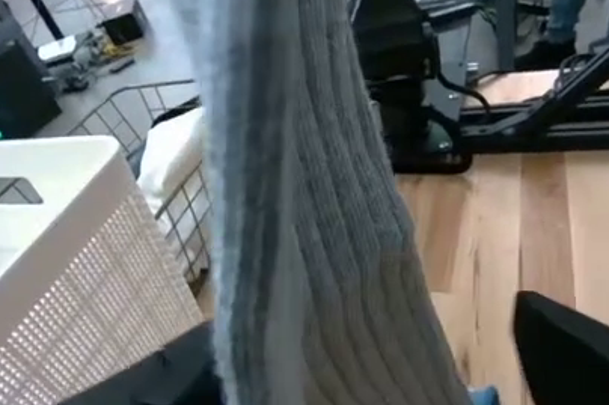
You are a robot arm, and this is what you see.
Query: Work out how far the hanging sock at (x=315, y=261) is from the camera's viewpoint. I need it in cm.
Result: 8.4
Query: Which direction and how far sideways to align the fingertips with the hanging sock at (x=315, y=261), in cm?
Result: 1.6 to the left
